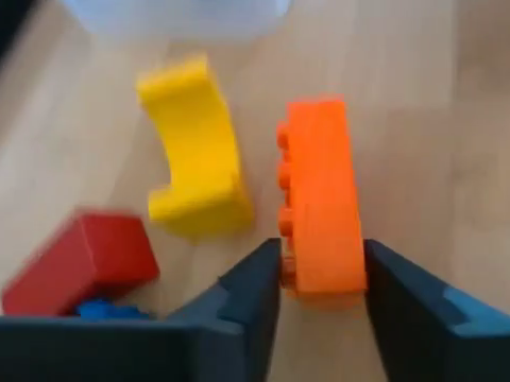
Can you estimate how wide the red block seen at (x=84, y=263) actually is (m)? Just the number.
0.028

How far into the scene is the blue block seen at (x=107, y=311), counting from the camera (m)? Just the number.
0.111

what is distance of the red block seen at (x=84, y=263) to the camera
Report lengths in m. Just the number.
0.117

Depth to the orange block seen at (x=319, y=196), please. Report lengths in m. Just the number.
0.098

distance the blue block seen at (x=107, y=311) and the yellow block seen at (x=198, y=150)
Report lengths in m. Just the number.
0.066

